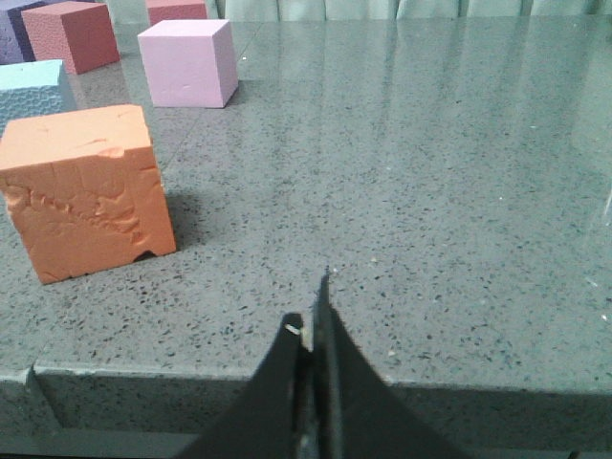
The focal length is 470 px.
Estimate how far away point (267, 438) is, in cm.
6.6
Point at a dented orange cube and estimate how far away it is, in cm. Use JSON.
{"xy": [87, 191], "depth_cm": 20.7}
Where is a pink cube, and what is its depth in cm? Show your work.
Location: (186, 62)
Endpoints: (142, 63), (236, 63)
Span in the image = 236 - 142 = 94 px
Real span ≈ 8.4 cm
Distance = focal length × real span / span in the image = 470 × 8.4 / 94 = 42.0 cm
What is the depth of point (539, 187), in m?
0.281
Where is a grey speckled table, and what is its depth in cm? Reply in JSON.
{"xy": [430, 191], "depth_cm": 28.1}
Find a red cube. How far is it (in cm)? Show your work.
Location: (72, 32)
Endpoints: (31, 47), (111, 26)
Span in the image = √((111 - 31)² + (47 - 26)²) = 83 px
Real span ≈ 8.6 cm
Distance = focal length × real span / span in the image = 470 × 8.6 / 83 = 48.7 cm
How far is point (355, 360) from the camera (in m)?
0.088
